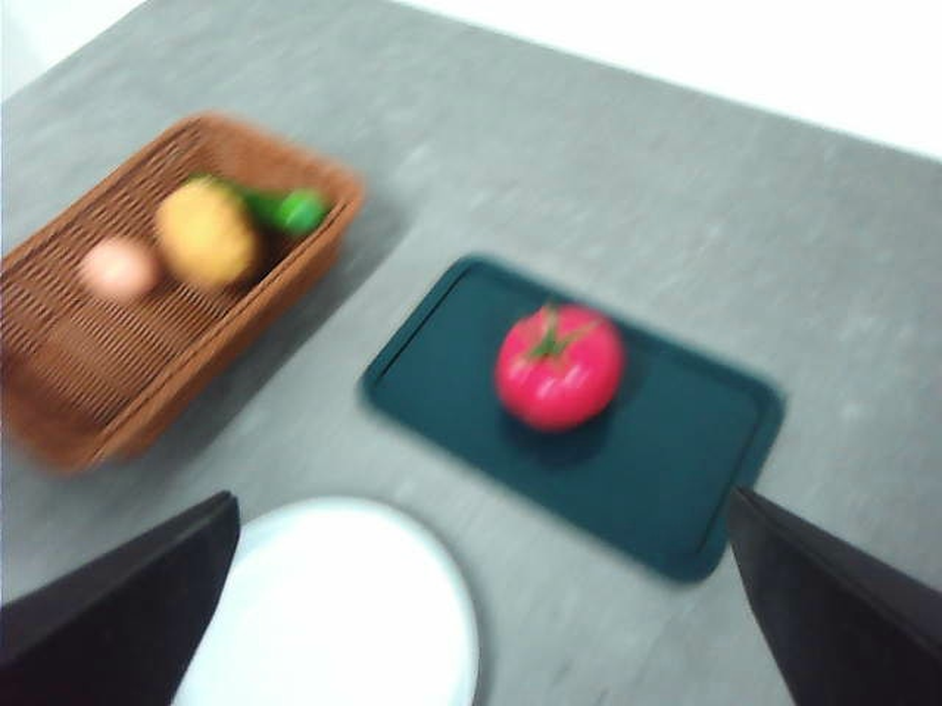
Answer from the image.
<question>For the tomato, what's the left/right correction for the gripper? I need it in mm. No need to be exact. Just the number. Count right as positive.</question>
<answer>48</answer>
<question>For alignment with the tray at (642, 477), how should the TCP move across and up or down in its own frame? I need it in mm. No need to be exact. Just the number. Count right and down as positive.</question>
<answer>[104, 161]</answer>
